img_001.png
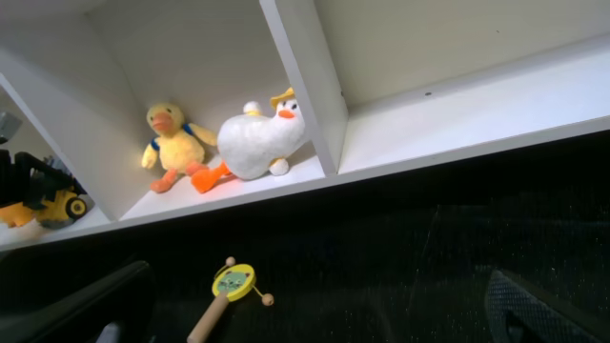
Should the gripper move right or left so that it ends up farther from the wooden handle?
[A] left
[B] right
[B]
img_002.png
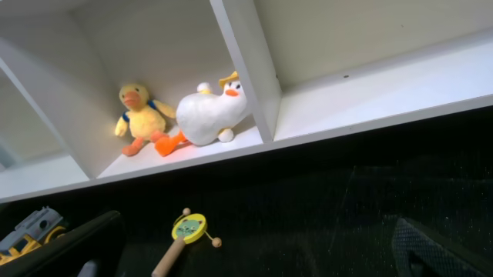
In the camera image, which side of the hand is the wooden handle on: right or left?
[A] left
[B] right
[A]
